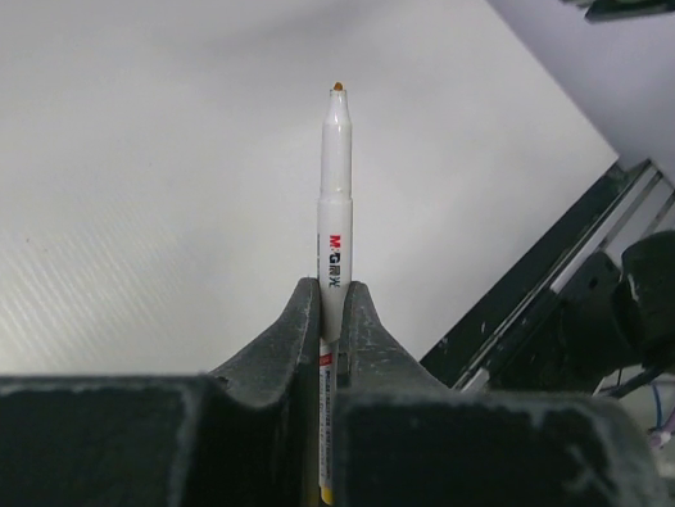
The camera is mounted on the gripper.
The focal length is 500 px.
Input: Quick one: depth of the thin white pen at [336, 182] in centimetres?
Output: 13.4 centimetres.
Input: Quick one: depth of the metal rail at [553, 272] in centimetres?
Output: 44.7 centimetres.
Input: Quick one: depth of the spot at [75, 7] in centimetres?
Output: 35.4 centimetres.
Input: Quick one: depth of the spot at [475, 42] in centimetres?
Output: 53.4 centimetres.
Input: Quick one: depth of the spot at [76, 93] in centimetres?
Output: 33.0 centimetres.
